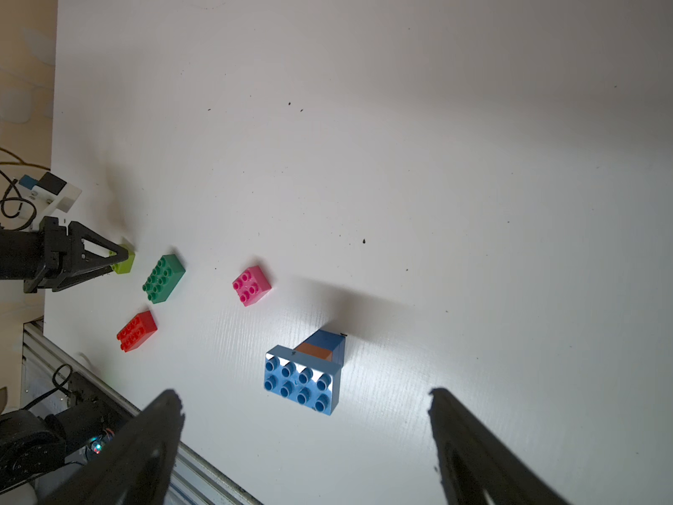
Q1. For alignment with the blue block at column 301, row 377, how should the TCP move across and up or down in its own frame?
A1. 0.1 cm to the right, 10.0 cm down.

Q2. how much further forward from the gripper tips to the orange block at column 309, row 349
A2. Approx. 12.8 cm.

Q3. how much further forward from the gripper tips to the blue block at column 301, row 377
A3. Approx. 9.8 cm.

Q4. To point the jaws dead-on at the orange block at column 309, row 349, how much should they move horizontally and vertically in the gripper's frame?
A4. 0.9 cm to the right, 10.2 cm down.

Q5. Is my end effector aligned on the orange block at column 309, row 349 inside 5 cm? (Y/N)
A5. N.

